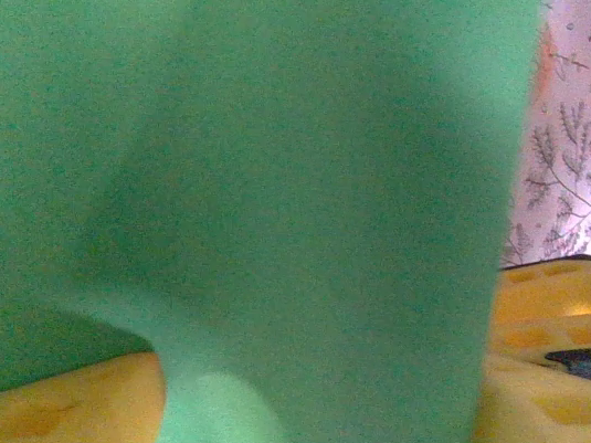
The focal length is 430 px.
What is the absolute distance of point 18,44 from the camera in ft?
0.21

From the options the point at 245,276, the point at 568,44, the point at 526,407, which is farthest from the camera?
the point at 568,44

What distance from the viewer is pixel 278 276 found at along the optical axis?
0.286ft

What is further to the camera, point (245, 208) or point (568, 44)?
point (568, 44)

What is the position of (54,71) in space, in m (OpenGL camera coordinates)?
(-0.039, 0.024, -0.068)

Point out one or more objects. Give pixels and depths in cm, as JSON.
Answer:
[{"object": "paper", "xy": [266, 113], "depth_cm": 8.1}]

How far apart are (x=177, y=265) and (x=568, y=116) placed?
16.8cm

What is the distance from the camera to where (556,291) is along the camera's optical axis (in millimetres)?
134

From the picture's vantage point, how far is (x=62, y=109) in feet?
0.23

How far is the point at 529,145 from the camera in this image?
0.528ft

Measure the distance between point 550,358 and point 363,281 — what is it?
4.3 cm

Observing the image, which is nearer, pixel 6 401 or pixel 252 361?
pixel 6 401

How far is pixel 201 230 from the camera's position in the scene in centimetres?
8.5

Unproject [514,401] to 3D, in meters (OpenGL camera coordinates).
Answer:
(0.034, -0.028, -0.068)

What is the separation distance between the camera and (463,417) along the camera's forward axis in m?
0.08

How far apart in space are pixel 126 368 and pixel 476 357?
0.218 feet

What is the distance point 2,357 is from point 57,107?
44 millimetres

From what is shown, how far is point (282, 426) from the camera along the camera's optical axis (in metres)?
0.09
